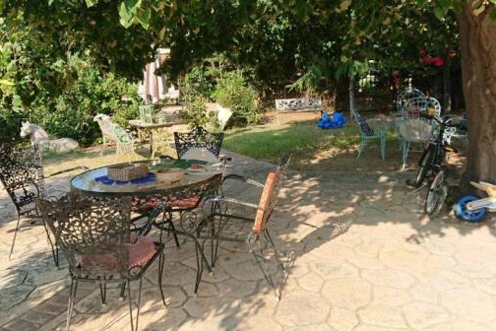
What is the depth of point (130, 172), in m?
4.01
